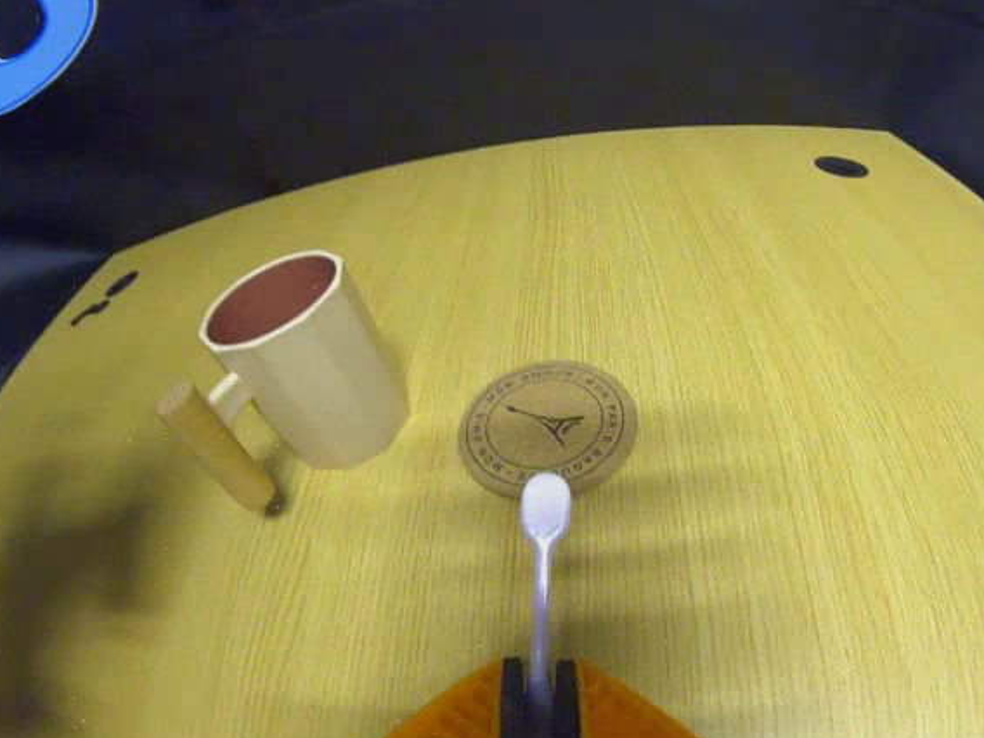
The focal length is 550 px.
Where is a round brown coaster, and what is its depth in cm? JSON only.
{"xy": [550, 420], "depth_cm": 28.7}
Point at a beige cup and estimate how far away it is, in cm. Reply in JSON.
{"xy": [286, 330], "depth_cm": 21.9}
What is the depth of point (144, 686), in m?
0.220
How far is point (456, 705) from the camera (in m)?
0.107
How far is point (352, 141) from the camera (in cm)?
53.2
